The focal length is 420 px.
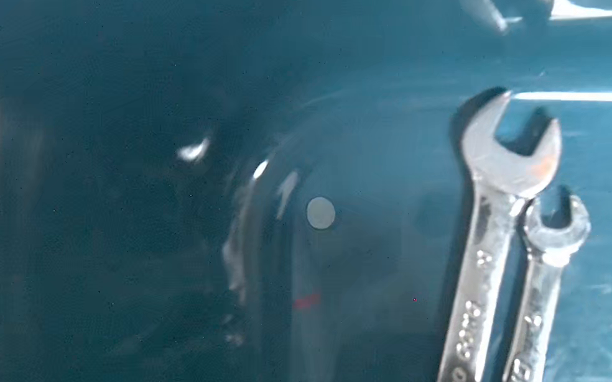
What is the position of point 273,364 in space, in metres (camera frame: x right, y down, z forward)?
(-0.007, 0.040, 0.106)

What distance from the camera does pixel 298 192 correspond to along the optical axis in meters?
0.106

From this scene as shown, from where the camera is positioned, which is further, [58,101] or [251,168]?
[251,168]

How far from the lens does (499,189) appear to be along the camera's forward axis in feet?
0.293

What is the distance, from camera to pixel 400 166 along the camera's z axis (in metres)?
0.099

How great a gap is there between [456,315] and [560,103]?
53 millimetres

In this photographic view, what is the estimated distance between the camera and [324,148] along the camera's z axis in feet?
0.345

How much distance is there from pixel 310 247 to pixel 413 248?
0.082ft

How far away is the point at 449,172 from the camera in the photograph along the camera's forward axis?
0.095m

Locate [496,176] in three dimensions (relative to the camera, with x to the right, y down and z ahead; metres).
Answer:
(0.044, -0.003, 0.090)

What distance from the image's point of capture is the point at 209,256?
4.22 inches

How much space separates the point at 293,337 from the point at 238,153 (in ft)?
0.142

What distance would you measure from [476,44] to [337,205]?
0.048 meters

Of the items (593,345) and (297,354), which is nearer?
(593,345)

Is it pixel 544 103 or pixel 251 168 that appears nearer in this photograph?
pixel 544 103

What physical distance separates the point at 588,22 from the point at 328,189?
0.221 feet

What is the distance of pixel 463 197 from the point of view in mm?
93

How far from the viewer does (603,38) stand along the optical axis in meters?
0.077

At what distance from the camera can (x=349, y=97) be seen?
103mm

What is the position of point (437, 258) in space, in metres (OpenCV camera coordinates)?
(0.031, 0.015, 0.094)

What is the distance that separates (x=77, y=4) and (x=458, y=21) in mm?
64
